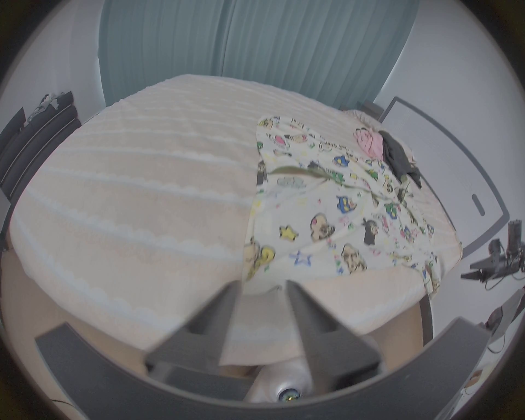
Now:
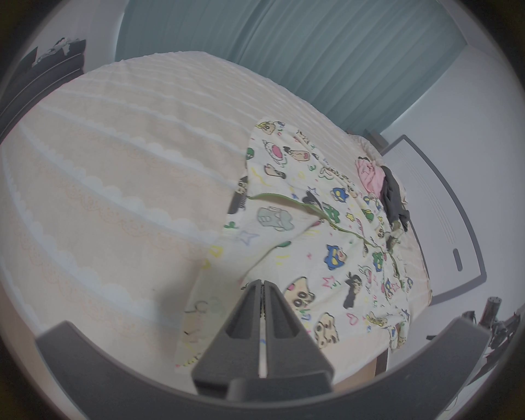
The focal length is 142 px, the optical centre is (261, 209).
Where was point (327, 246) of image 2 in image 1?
[337, 197]
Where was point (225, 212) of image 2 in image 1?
[255, 184]
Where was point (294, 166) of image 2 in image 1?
[296, 148]
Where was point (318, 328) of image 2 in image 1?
[345, 256]
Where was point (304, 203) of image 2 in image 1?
[309, 168]
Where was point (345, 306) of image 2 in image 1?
[366, 242]
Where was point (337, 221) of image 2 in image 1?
[342, 180]
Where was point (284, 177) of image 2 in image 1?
[290, 155]
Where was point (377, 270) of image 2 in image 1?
[392, 217]
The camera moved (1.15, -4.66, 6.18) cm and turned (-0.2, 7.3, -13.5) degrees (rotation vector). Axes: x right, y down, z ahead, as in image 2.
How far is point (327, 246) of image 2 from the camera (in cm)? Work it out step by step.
In image 1: (337, 197)
Lens distortion: too large to triangulate
Depth ~ 19.0 cm
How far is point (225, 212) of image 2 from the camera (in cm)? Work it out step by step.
In image 1: (255, 184)
Lens distortion: small
With the camera's turn undone = (255, 184) rotated by (0.2, -7.3, 13.5) degrees = (243, 180)
Disparity in y = 180 - 212 = -32 px
Pixels from centre = 180 - 209 = -29 px
Depth = (focal length * move down - pixels from centre * move ahead) / disparity = (142 * (-4.66) - (-29) * 6.18) / (-32) = (-661.72 - (-179.22)) / (-32) = -482.5 / (-32) = 15.1 cm
